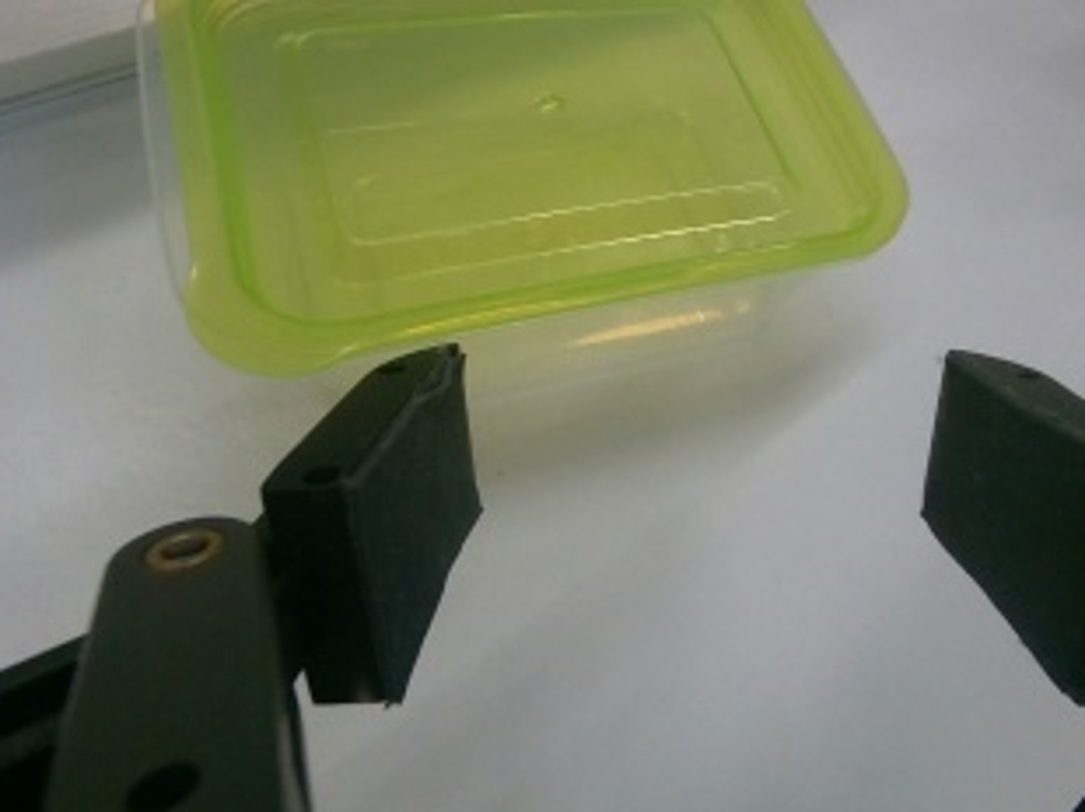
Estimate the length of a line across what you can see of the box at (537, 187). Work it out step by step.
Real size ≈ 15.6 cm
Edges: (155, 187), (904, 187)
Apparent size = 904 − 155 = 749 px
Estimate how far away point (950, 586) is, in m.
0.190
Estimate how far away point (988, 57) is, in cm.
29.3
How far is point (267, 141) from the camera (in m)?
0.153
